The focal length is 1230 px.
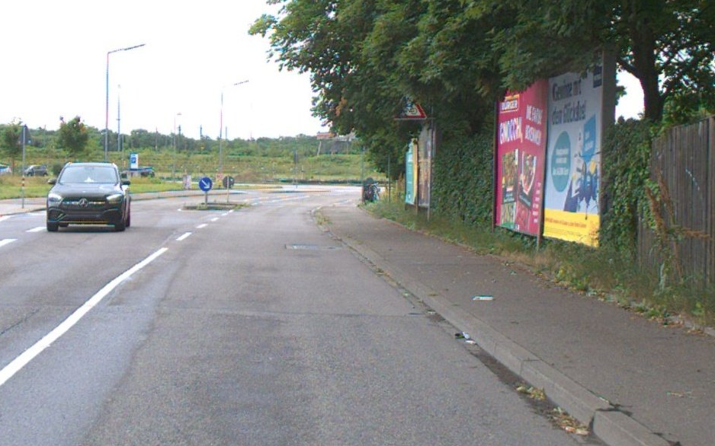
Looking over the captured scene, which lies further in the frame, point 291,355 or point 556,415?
point 291,355

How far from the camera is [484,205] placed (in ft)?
83.7

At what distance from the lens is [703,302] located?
1139 centimetres

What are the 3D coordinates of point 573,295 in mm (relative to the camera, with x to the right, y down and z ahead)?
(2493, 796, 14534)

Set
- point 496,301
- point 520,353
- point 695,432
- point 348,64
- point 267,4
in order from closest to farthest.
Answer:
point 695,432 → point 520,353 → point 496,301 → point 267,4 → point 348,64

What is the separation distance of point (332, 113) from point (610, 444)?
80.0ft

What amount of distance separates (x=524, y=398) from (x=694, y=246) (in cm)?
609

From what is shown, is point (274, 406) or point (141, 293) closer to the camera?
point (274, 406)

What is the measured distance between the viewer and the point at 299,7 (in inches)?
1123

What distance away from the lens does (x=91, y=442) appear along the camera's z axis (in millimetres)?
6741

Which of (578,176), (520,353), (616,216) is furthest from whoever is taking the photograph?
(578,176)

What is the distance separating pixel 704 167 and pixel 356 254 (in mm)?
9796

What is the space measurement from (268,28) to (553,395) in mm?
20732

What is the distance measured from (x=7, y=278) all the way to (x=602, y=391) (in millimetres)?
9810

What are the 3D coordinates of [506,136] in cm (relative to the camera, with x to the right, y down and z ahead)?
(284, -158, 2374)

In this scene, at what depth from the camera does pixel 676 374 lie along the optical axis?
9.03 m

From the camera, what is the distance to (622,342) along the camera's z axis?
1060 cm

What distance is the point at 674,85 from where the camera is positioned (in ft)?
70.2

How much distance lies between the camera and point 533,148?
21.8 m

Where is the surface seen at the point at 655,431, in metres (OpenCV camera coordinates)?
(1.61, 1.08, 6.91)

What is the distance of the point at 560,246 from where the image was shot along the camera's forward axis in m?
18.6

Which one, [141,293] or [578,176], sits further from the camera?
[578,176]

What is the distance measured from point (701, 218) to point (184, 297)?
5.79 metres
